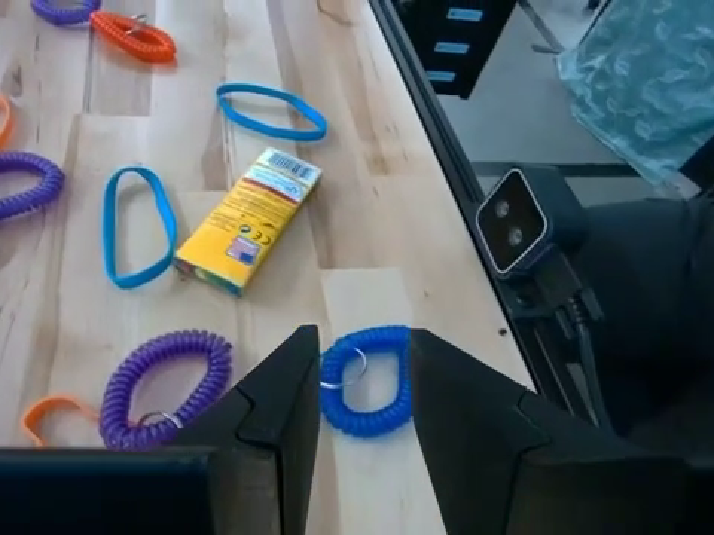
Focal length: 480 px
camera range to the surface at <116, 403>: 17.5 cm
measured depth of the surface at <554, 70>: 232.4 cm
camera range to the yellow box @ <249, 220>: 24.0 cm
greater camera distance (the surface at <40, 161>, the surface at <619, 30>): The surface at <619, 30>
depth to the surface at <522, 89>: 214.8 cm
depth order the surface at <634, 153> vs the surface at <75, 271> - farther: The surface at <634, 153>
